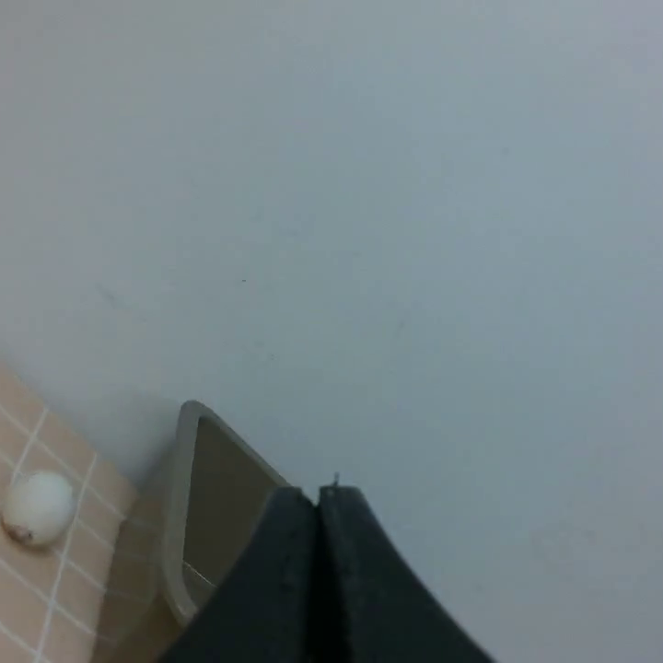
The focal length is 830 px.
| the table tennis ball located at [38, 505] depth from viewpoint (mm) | 461 |
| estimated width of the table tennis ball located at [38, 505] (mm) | 38 |
